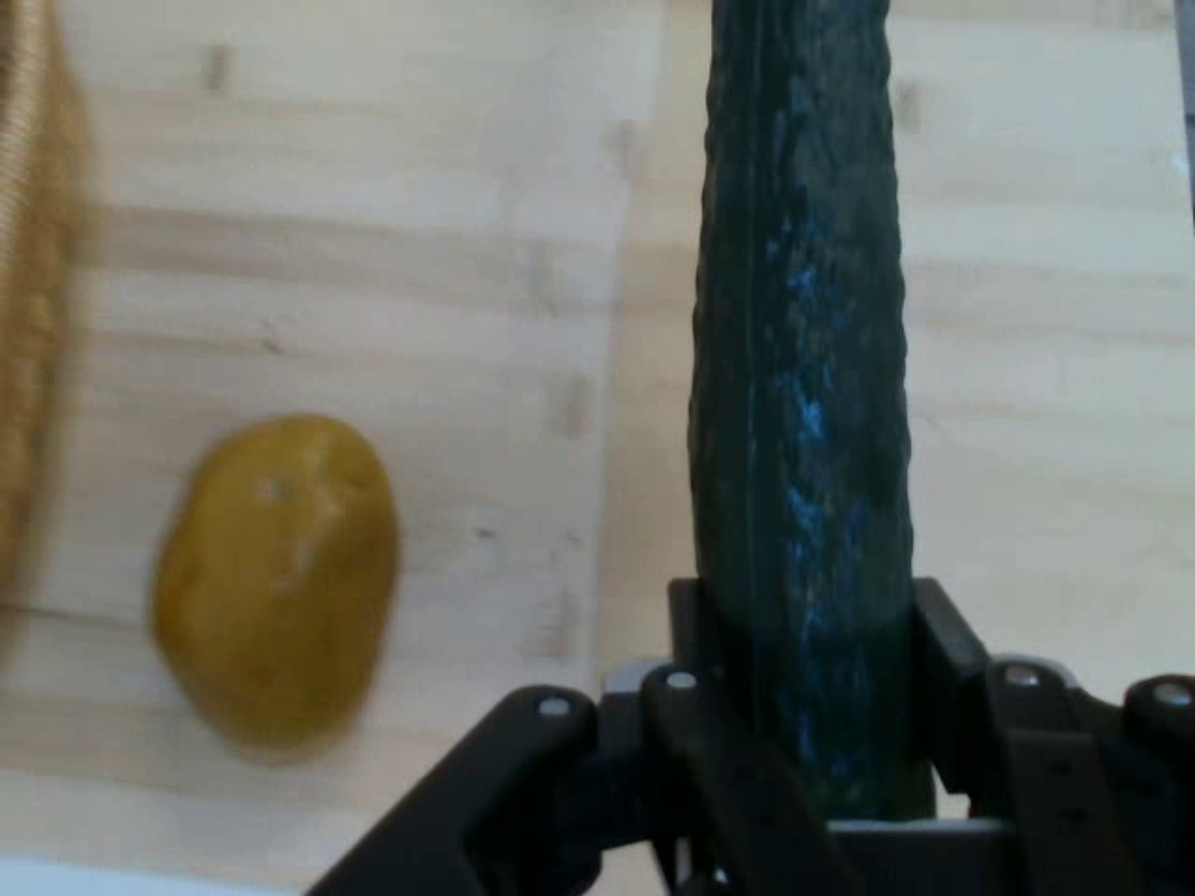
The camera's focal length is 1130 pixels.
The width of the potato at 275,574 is 6.3 centimeters.
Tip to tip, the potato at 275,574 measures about 9.1 centimeters.
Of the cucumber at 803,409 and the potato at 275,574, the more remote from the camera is the potato.
